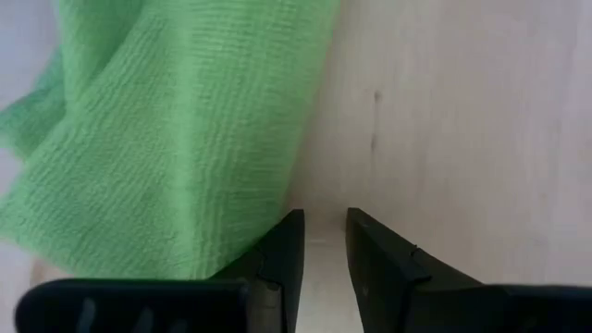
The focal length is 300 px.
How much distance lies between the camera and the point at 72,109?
0.349ft

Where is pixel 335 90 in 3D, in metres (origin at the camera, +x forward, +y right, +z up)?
(0.116, 0.014, 0.031)

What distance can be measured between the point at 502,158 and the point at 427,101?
3.6cm

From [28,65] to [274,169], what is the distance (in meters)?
0.108

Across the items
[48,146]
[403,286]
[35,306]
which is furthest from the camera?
[48,146]

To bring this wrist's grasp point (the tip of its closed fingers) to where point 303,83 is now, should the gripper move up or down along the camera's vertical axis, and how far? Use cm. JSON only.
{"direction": "up", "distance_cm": 4.9}

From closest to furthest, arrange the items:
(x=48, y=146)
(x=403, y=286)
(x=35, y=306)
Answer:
(x=35, y=306), (x=403, y=286), (x=48, y=146)

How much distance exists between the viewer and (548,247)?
0.363ft

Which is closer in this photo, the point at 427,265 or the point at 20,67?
the point at 427,265

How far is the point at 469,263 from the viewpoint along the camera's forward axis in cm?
11.2

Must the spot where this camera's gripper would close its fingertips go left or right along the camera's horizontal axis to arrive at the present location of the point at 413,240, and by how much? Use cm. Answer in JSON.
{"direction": "right", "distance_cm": 3.4}

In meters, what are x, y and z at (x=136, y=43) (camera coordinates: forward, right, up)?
(0.106, -0.058, 0.045)

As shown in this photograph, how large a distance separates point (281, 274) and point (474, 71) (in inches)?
4.16

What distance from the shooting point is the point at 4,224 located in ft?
0.346

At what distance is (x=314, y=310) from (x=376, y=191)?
0.052 m

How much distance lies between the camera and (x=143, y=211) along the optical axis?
11.0 cm

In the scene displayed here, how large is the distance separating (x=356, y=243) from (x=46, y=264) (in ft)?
0.405

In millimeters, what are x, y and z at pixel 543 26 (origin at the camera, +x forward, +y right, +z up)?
(112, 93, 54)

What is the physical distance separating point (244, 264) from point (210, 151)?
4.7 centimetres

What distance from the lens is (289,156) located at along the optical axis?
108 mm

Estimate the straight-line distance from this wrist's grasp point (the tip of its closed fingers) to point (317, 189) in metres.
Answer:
0.013

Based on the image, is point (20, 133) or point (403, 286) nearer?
point (403, 286)

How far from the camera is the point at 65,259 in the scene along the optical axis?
0.356ft

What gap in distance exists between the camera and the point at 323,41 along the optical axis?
10.7 cm

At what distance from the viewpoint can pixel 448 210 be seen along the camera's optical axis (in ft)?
0.371

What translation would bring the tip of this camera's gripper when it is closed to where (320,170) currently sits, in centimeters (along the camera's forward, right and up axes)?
(0.6, -0.2, 1.9)

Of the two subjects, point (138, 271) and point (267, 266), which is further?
point (138, 271)
